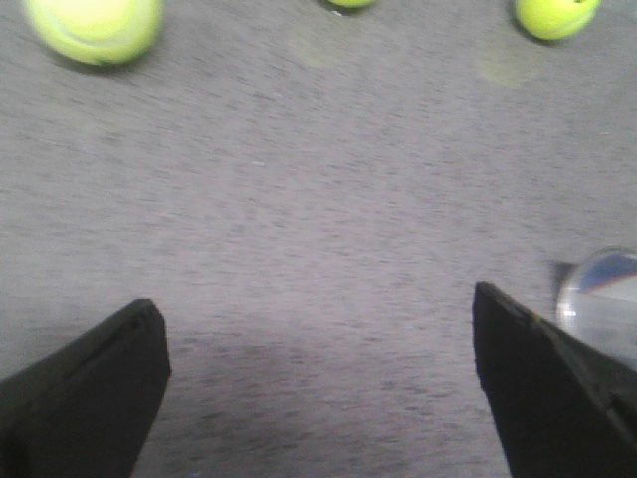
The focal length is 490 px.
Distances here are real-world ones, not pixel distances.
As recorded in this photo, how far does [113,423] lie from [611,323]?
12.54 inches

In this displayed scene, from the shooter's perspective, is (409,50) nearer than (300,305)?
No

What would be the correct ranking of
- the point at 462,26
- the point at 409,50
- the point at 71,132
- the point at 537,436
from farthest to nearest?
the point at 462,26 > the point at 409,50 > the point at 71,132 > the point at 537,436

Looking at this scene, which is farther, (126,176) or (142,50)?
(142,50)

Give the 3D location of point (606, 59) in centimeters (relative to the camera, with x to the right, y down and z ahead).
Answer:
(27.3, -15.0, 46.8)

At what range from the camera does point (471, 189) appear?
1.098 feet

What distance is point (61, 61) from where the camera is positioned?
289 mm

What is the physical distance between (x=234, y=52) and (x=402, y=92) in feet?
0.41

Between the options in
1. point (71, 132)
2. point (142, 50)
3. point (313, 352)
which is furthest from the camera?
point (142, 50)

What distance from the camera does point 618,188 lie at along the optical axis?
0.38m

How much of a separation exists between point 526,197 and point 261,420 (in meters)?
0.24

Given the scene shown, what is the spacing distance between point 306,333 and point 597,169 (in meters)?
0.28

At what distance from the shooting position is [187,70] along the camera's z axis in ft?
1.03

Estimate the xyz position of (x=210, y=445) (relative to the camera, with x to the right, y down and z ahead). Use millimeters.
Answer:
(-47, 99, 214)

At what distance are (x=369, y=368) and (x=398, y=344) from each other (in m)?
0.02

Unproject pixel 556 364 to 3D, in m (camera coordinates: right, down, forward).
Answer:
(0.038, 0.024, 0.080)

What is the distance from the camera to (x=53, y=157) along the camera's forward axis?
257 mm

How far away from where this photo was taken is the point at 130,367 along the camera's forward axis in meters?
0.09

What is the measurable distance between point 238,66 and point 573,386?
11.72 inches

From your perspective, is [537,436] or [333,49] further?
[333,49]

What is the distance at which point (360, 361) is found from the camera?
252 mm

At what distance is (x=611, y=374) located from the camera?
0.07 metres

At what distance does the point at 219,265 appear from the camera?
255 millimetres
